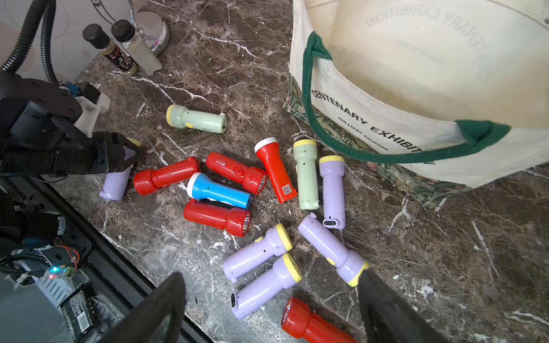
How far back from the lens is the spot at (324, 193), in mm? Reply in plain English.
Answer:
The spot at (324, 193) is at a depth of 364mm.
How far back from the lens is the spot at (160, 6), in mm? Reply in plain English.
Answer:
The spot at (160, 6) is at a depth of 553mm.
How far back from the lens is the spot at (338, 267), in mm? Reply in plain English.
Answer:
The spot at (338, 267) is at a depth of 328mm.
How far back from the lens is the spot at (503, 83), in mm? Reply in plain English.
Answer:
The spot at (503, 83) is at a depth of 276mm.
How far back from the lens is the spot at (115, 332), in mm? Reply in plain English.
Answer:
The spot at (115, 332) is at a depth of 61mm.
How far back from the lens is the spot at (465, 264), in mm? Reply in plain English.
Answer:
The spot at (465, 264) is at a depth of 343mm.
